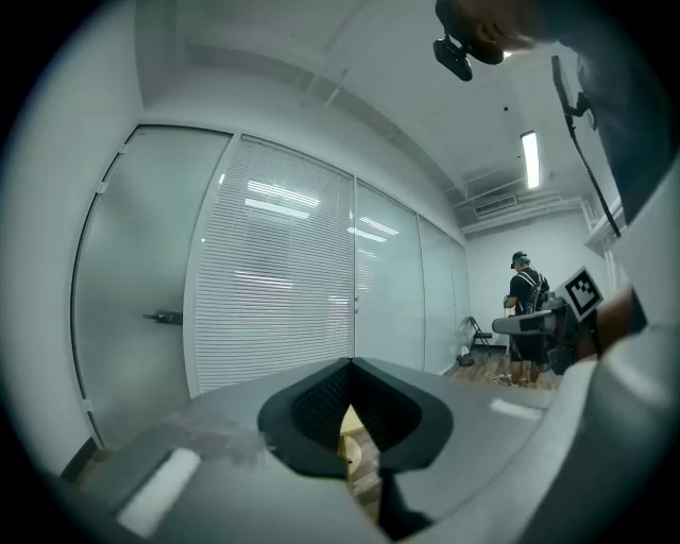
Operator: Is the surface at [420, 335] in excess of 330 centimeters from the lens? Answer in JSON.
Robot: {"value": false}
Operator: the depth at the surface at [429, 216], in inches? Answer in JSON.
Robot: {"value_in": 85.2}
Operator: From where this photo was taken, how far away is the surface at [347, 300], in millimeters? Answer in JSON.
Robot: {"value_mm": 1252}
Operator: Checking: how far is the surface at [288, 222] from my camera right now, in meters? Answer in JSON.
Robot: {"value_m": 1.081}
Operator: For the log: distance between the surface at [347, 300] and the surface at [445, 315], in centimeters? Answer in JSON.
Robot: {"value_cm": 179.5}
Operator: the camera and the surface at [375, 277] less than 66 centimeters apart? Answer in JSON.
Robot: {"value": false}
